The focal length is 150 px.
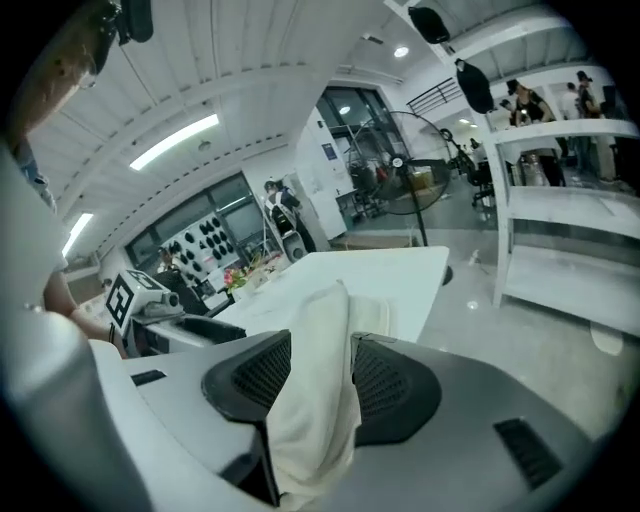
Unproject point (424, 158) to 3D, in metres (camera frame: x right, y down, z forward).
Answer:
(0.733, -0.712, 0.829)

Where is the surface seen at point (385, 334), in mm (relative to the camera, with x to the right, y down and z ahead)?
(104, 122, 218)

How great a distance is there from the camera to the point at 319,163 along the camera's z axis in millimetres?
3291

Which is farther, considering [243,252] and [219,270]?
[243,252]

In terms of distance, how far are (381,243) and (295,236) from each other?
1.206m

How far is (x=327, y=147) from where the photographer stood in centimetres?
331.4

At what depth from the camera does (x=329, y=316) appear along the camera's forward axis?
0.304 meters

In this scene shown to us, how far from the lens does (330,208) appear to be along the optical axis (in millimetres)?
3095

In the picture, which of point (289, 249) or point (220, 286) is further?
point (220, 286)

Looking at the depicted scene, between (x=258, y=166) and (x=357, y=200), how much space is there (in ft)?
8.295

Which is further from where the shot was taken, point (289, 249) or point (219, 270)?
point (219, 270)

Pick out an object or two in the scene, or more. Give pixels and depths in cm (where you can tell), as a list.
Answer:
- tabletop (400, 271): 35.4 cm
- towel (318, 391)

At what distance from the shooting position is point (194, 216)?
276.1 centimetres

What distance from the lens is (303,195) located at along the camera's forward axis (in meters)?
2.895

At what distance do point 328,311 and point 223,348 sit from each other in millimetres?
271

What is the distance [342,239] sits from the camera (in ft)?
9.932

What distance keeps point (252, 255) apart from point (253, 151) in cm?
231.6

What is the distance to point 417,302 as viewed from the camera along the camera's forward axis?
0.244 m
